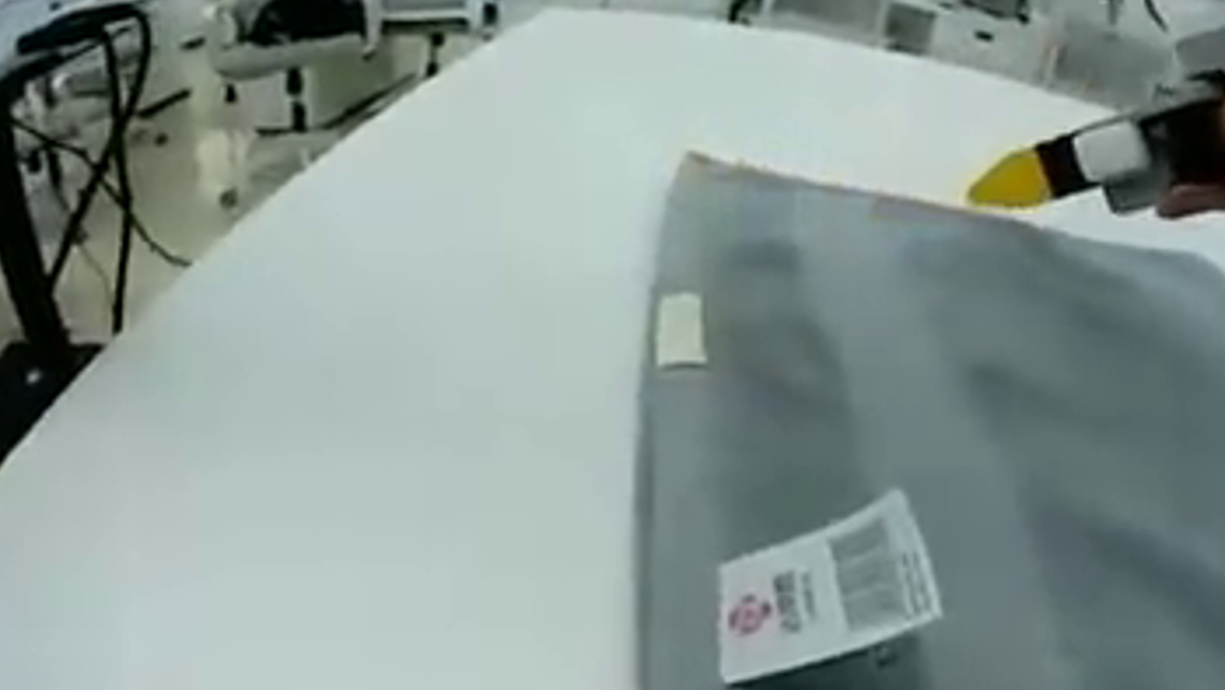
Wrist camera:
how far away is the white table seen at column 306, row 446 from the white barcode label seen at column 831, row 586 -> 5.9 inches
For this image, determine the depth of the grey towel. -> 8.6 inches
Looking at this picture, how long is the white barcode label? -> 1.8 inches
